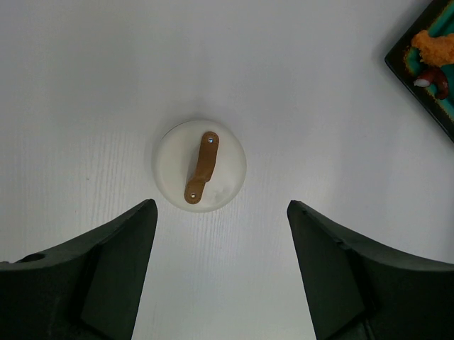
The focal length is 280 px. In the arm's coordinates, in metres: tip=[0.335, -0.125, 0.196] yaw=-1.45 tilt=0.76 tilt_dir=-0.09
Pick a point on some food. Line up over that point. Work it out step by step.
Food: pixel (435, 49)
Where the gripper would land: (198, 174)
Error right in the image ≈ 0.282 m
Error up in the image ≈ 0.146 m
Image right, in the arm's axes = (cos(yaw), sin(yaw)) = (cos(-1.45), sin(-1.45)) = (0.121, -0.993)
Image up, in the arm's axes = (-sin(yaw), cos(yaw)) = (0.993, 0.121)
Move = error right · image right + error up · image up = 0.282 · (0.121, -0.993) + 0.146 · (0.993, 0.121) = (0.179, -0.262) m
New position = tip + move = (0.335, -0.125) + (0.179, -0.262) = (0.514, -0.387) m
Length of the move = √(0.179² + (-0.262)²) = 0.317 m
Lined up already (within 0.02 m)? 0.317 ≥ 0.02, so no
